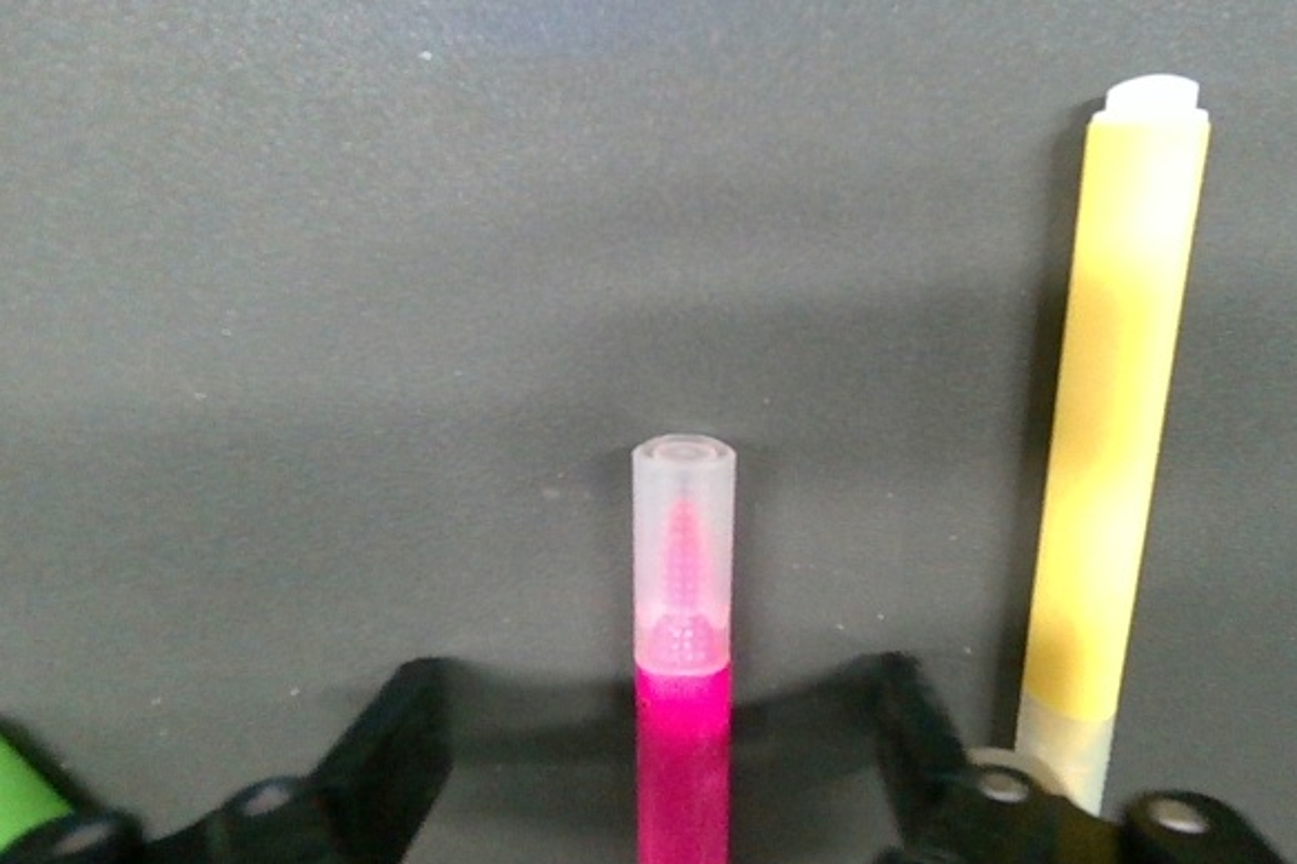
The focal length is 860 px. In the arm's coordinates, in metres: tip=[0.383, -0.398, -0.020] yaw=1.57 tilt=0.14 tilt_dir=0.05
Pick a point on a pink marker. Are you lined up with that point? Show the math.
Pink marker: pixel (680, 711)
Spot straight below the gripper: (663, 725)
Error right in the picture ≈ 0.005 m
Error up in the picture ≈ 0.019 m
Picture right, in the arm's axes = (cos(yaw), sin(yaw)) = (cos(1.57), sin(1.57)) = (0.001, 1.000)
Picture up, in the arm's axes = (-sin(yaw), cos(yaw)) = (-1.000, 0.001)
Move = error right * picture right + error up * picture up = 0.005 * (0.001, 1.000) + 0.019 * (-1.000, 0.001) = (-0.019, 0.005) m
New position = tip + move = (0.383, -0.398) + (-0.019, 0.005) = (0.364, -0.393) m
Length of the move = sqrt((-0.019)^2 + 0.005^2) = 0.01965 m
Lined up (within 0.02 m)? 0.01965 < 0.02, so yes
